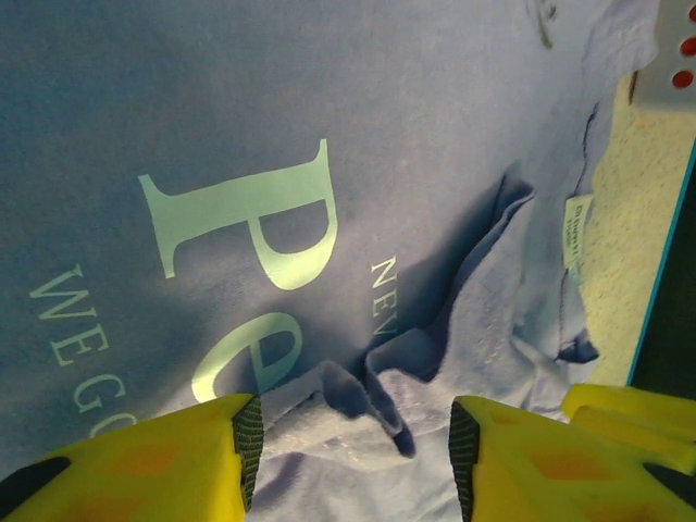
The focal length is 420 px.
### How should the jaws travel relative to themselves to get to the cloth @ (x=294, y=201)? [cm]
left 1.5 centimetres / up 3.8 centimetres / forward 3.2 centimetres

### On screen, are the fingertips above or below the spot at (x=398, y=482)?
above

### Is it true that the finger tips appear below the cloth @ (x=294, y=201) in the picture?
yes

